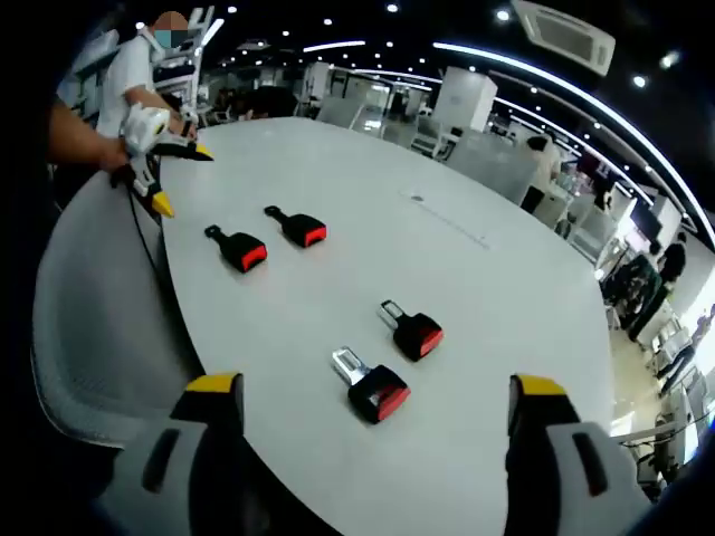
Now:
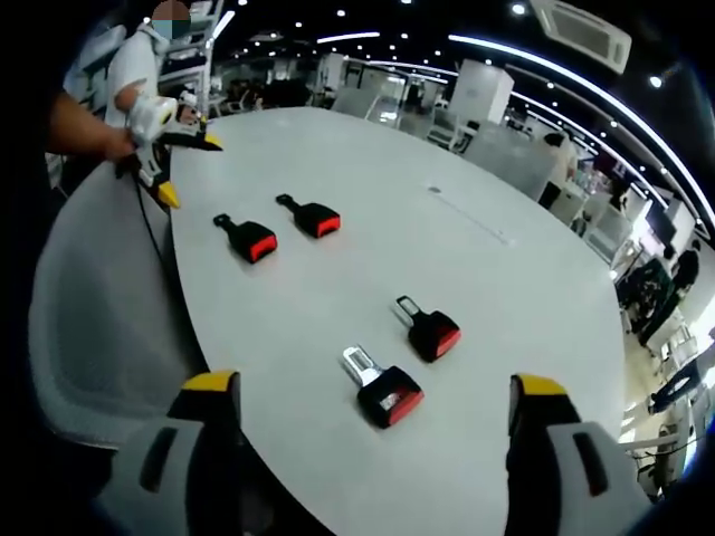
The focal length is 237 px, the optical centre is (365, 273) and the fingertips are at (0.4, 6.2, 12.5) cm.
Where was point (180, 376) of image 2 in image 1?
[178, 380]
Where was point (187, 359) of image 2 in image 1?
[183, 362]
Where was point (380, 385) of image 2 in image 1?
[368, 383]
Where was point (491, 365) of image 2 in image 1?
[476, 364]
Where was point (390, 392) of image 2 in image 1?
[377, 389]
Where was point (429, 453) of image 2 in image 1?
[419, 448]
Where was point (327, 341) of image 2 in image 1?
[316, 345]
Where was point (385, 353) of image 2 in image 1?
[372, 353]
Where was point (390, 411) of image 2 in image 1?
[379, 407]
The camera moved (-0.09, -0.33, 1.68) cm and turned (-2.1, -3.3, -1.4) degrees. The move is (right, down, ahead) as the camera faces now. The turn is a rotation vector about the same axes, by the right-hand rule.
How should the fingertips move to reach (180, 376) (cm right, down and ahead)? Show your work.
Same point in image 1: (178, 380)
Lens distortion: too large to triangulate
Estimated depth ~ 16.3 cm
Right of the camera ~ -18.3 cm
Down from the camera ~ 10.3 cm
From the fingertips = (right, down, depth) - fingertips = (-18.3, 10.3, 16.3) - (0.4, 6.2, 12.5) = (-18.7, 4.1, 3.8) cm
Would closing now pinch that exact spot? no
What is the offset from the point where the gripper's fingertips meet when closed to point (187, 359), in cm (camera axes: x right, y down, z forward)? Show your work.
Same point in image 1: (183, 362)
Lens distortion: too large to triangulate
Estimated depth ~ 19.1 cm
Right of the camera ~ -19.5 cm
Down from the camera ~ 9.4 cm
From the fingertips = (right, down, depth) - fingertips = (-19.5, 9.4, 19.1) - (0.4, 6.2, 12.5) = (-19.9, 3.2, 6.6) cm
Would closing now pinch that exact spot? no
